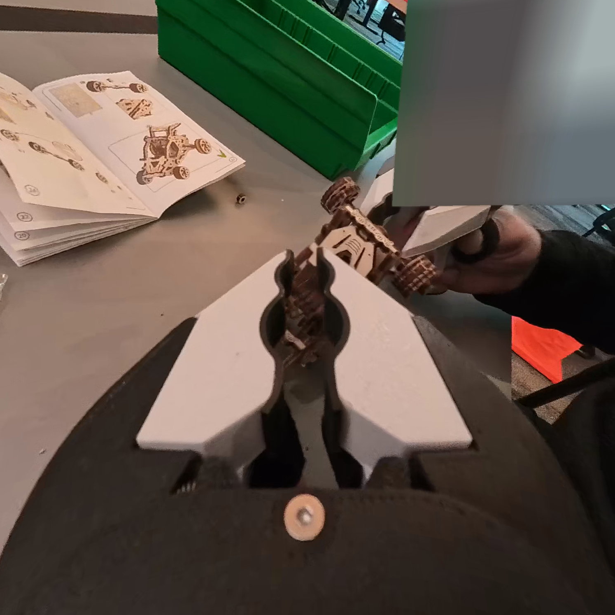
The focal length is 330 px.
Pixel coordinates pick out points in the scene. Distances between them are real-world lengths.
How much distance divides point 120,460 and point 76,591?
0.020 meters

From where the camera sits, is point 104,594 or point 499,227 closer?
point 104,594

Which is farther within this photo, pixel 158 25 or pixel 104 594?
pixel 158 25

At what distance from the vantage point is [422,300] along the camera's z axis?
1.050ft

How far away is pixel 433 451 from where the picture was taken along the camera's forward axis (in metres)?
0.064

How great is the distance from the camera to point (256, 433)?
7.1cm

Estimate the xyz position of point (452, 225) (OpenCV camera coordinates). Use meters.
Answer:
(0.077, -0.044, 0.173)

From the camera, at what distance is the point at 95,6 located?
391mm

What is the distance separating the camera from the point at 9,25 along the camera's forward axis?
0.990 ft

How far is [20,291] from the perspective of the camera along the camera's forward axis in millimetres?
178

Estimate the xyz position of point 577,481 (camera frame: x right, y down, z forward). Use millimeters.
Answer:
(172, 109, 218)

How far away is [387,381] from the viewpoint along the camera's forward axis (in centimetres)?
7.7

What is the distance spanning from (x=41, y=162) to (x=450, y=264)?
0.278 meters

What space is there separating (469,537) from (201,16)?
454mm

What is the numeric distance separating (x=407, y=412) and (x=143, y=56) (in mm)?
485

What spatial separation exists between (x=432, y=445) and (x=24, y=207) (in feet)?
0.742

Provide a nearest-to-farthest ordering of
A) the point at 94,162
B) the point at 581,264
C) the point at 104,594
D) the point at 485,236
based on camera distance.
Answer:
the point at 104,594, the point at 485,236, the point at 94,162, the point at 581,264

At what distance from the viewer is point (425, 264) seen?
164 millimetres

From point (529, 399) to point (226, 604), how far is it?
0.853 m

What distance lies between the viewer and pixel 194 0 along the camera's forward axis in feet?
1.044

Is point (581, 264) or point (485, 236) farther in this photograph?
point (581, 264)

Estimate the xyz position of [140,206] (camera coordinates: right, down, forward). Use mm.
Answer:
(-118, -73, 232)

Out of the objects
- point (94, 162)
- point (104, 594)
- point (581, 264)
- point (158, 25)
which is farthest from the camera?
point (158, 25)
